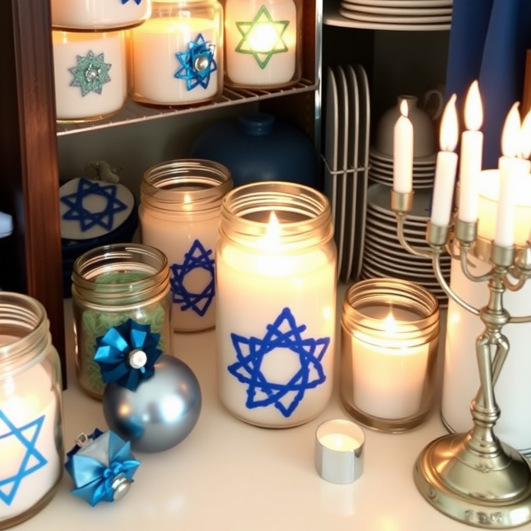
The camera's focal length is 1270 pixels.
From the camera, how far is the glass mason jar @ (276, 304)?
A. 0.944 m
B. 0.467 m

A

From the camera, how far is the blue star of david decal @ (265, 347)?
A. 0.950 m
B. 1.776 m

A

From the camera, how far is the stacked white plate @ (347, 161)?
A. 2.520 m
B. 1.694 m
C. 1.138 m

C

From the camera, how far is the point at (74, 167)?
A. 2.343 m
B. 1.217 m
C. 0.329 m
D. 0.633 m

B

